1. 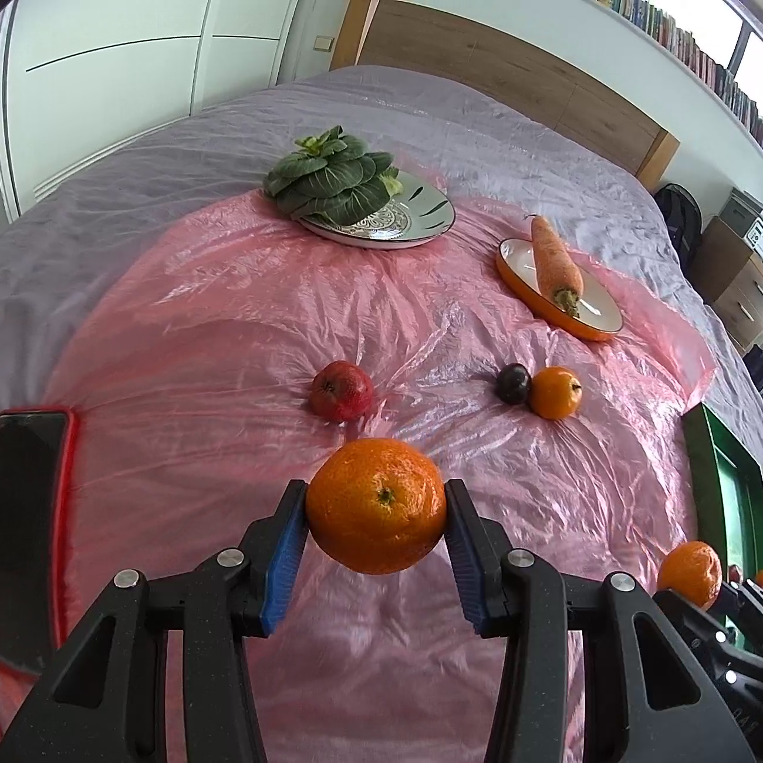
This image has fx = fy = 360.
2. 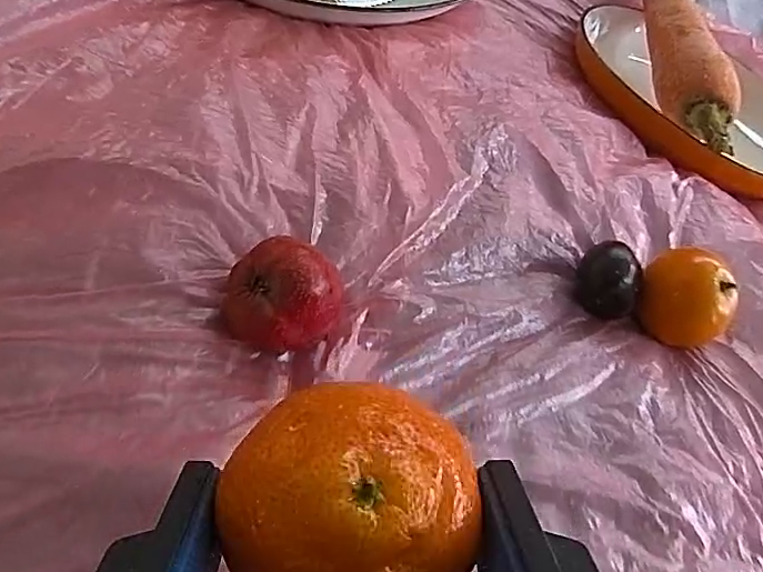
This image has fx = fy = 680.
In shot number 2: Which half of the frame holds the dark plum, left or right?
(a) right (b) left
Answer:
(a)
